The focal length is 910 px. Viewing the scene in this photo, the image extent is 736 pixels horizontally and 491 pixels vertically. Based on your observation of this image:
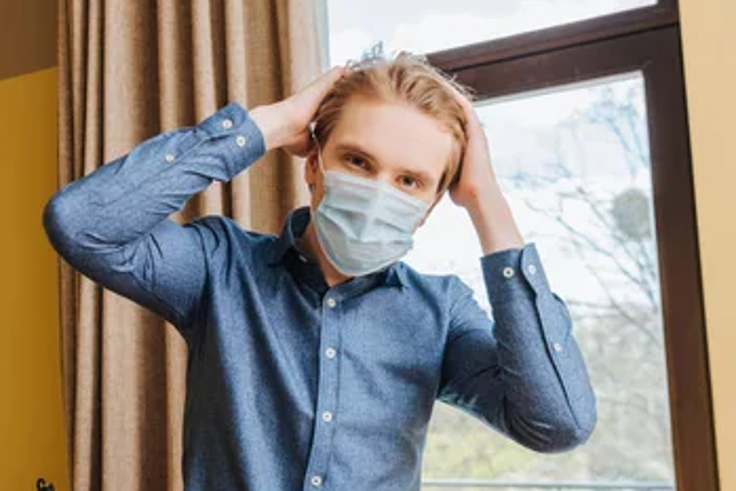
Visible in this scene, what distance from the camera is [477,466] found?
6.10 feet

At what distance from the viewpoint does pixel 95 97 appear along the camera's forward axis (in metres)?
1.93

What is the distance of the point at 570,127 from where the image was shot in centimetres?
183

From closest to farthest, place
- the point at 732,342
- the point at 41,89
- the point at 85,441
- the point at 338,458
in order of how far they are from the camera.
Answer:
the point at 338,458, the point at 732,342, the point at 85,441, the point at 41,89

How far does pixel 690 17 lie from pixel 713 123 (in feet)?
0.61

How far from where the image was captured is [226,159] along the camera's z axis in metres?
1.10

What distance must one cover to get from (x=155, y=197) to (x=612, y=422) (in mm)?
1053

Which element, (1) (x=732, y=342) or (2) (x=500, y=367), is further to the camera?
(1) (x=732, y=342)

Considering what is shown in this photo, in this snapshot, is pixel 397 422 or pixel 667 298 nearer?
pixel 397 422

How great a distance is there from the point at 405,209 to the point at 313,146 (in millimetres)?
168

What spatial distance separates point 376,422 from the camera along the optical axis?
1.07 m

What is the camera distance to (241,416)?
1.06 m

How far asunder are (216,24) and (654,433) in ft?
3.83

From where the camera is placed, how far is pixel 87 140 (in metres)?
1.92

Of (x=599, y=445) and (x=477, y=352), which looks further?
(x=599, y=445)

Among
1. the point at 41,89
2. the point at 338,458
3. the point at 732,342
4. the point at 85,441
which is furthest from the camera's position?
the point at 41,89

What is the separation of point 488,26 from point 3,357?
1.37 metres

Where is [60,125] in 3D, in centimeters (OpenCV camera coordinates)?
(-69, -27, 199)

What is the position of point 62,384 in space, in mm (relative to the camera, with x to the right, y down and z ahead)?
(-685, 312, 1978)

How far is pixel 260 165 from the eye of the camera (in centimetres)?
181

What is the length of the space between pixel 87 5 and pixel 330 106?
1086 mm

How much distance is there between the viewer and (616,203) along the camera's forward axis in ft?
5.84

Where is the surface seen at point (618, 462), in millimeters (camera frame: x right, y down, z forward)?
(461, 403, 1733)
